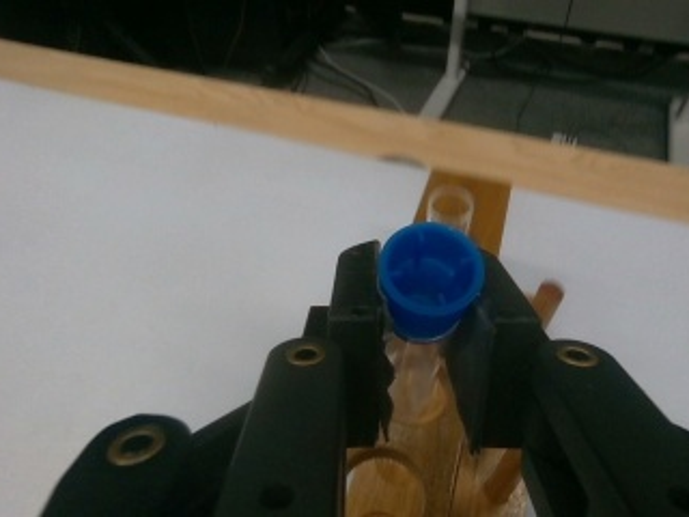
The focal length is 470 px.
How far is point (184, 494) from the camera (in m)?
0.055
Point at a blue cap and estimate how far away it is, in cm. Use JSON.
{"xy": [429, 263], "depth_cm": 8.8}
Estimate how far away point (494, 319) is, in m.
0.073
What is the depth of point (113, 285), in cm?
27.4
